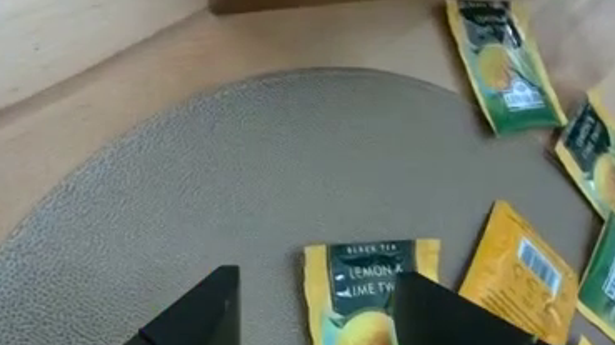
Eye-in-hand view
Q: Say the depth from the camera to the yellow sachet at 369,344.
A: roughly 0.20 metres
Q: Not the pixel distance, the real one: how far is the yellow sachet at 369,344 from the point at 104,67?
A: roughly 0.14 metres
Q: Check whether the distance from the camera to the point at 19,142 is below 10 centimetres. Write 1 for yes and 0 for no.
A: 0
